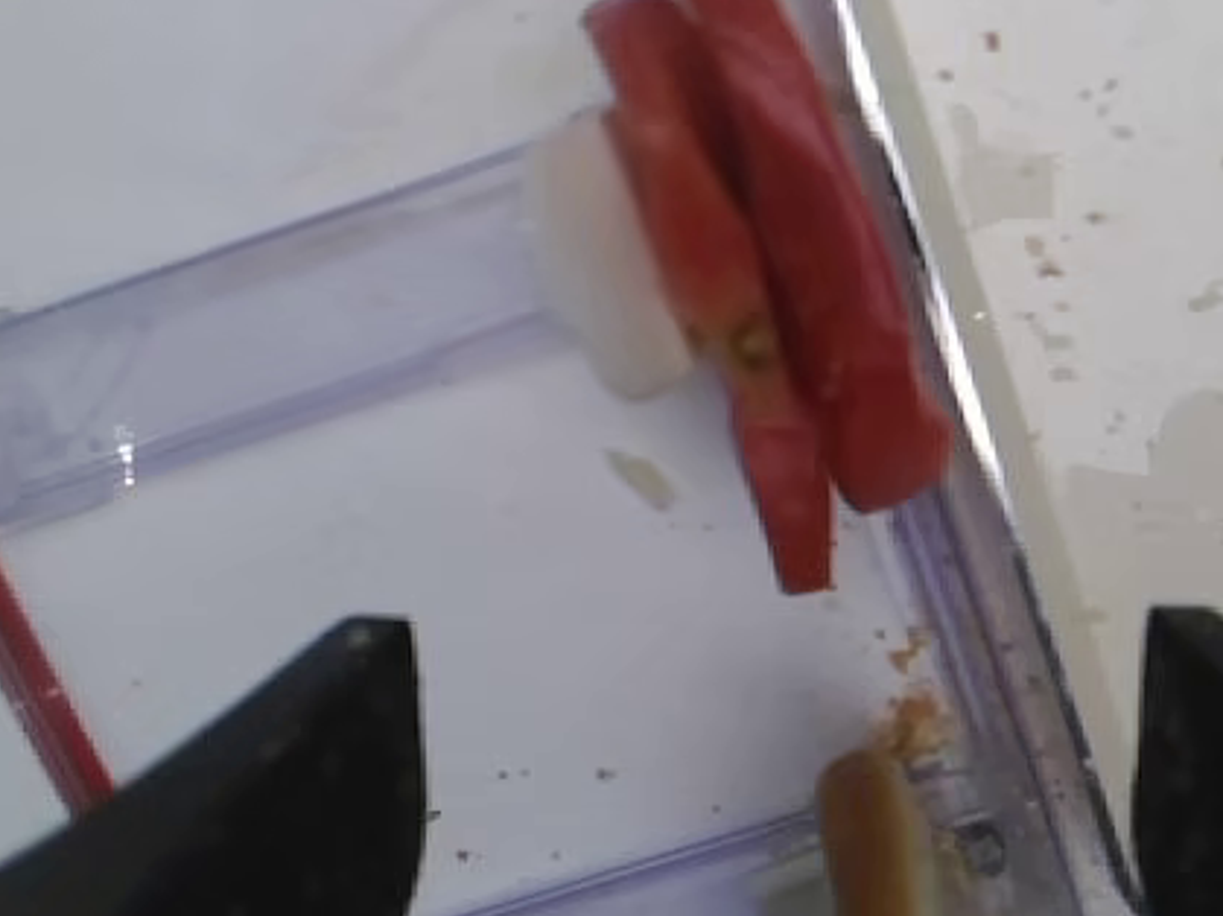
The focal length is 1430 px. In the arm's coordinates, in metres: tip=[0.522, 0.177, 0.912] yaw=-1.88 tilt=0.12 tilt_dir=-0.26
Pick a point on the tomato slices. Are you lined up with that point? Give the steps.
Tomato slices: pixel (769, 334)
Spot straight below the gripper: (775, 439)
Error right in the image ≈ -0.001 m
Error up in the image ≈ 0.016 m
Image right, in the arm's axes = (cos(yaw), sin(yaw)) = (cos(-1.88), sin(-1.88)) = (-0.304, -0.953)
Image up, in the arm's axes = (-sin(yaw), cos(yaw)) = (0.953, -0.304)
Move = error right × image right + error up × image up = -0.001 × (-0.304, -0.953) + 0.016 × (0.953, -0.304) = (0.016, -0.004) m
Goal = tip + move = (0.522, 0.177) + (0.016, -0.004) = (0.538, 0.173) m
Length of the move = √(0.016² + (-0.004)²) = 0.016 m
Lined up (within 0.02 m)? 0.016 < 0.02, so yes
